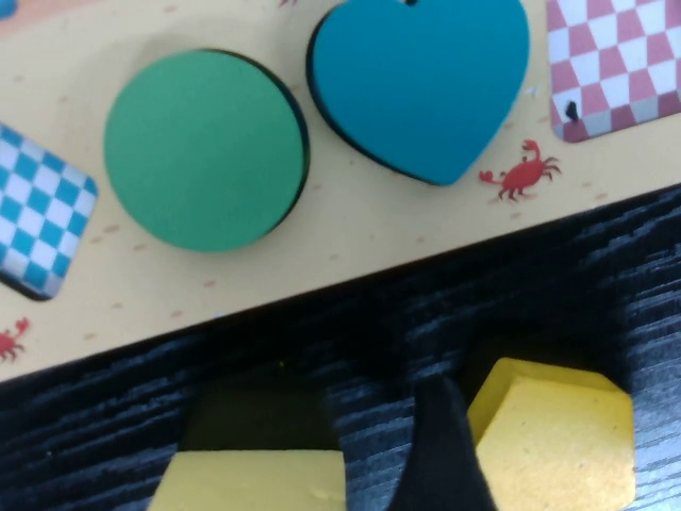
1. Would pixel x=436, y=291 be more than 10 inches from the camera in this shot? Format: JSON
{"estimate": false}
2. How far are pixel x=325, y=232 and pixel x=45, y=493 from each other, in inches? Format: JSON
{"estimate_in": 3.2}
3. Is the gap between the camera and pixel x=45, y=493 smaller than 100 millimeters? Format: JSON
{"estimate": false}
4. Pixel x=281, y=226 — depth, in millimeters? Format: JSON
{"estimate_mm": 124}
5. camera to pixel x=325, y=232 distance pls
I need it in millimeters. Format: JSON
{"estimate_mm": 124}
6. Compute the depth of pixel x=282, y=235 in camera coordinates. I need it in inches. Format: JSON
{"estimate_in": 4.9}
